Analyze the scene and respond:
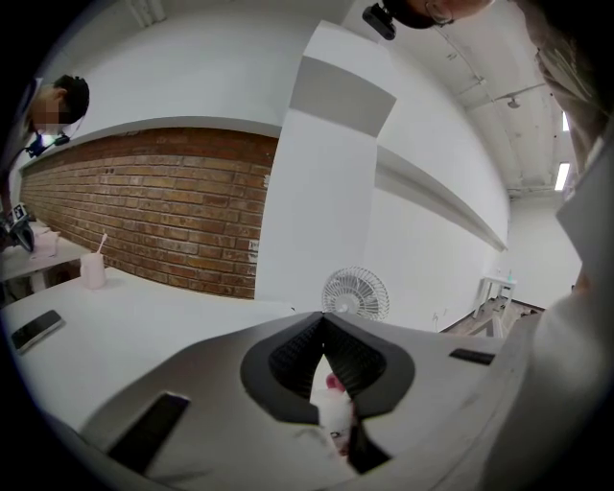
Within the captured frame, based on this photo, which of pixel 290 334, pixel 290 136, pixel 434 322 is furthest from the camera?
pixel 434 322

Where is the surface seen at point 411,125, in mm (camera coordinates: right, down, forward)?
(560, -689, 630)

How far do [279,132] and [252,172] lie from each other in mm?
211

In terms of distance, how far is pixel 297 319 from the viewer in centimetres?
9.2

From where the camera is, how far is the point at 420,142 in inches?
25.88

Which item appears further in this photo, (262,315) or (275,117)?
(275,117)

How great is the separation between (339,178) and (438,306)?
1532 millimetres

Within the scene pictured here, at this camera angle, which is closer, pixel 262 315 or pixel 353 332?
pixel 353 332

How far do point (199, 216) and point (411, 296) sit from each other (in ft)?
4.62

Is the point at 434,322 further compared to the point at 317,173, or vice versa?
the point at 434,322

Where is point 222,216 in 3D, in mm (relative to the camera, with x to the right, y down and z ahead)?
(-424, -110, 578)

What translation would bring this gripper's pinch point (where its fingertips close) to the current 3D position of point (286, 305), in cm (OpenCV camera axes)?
(-11.0, 16.5, 34.9)

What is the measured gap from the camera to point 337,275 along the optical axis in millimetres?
293

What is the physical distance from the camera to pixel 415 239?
89.7 centimetres

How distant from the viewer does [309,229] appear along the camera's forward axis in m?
0.50

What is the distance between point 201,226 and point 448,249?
1.79 m

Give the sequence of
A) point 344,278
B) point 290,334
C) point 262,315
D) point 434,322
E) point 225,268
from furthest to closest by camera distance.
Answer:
point 434,322 > point 225,268 > point 262,315 > point 344,278 > point 290,334

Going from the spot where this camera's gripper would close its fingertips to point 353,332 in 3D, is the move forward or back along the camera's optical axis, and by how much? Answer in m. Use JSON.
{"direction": "back", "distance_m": 0.036}

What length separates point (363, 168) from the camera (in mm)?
538

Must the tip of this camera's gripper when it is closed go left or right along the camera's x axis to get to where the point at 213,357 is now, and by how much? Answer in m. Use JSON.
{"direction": "left", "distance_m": 0.052}

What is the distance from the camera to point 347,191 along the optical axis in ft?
1.73

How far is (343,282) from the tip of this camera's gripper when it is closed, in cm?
17.6

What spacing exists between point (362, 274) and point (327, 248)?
261mm

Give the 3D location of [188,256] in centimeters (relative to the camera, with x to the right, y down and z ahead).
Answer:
(-59.5, 7.4, 54.2)

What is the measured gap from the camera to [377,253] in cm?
80.7

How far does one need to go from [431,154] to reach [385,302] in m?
0.99

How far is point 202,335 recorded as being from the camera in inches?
9.25
